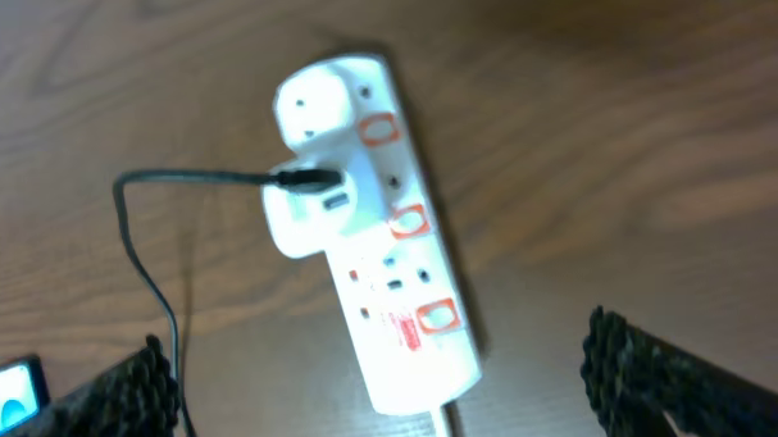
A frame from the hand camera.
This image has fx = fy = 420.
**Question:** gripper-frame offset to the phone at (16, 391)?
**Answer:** left: 316 millimetres, down: 228 millimetres, forward: 199 millimetres

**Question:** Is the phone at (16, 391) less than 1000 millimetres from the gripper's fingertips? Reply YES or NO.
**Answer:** YES

